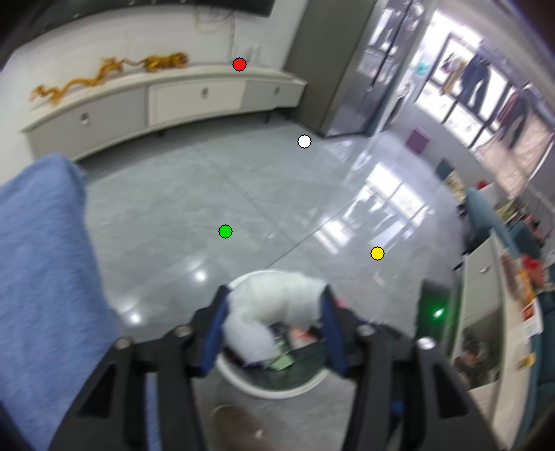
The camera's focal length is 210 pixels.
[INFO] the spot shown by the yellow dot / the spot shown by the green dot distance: 73.0 centimeters
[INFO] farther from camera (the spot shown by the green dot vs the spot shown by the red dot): the spot shown by the red dot
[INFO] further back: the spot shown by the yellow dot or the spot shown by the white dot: the spot shown by the white dot
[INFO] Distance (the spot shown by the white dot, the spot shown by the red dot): 75.5 centimeters
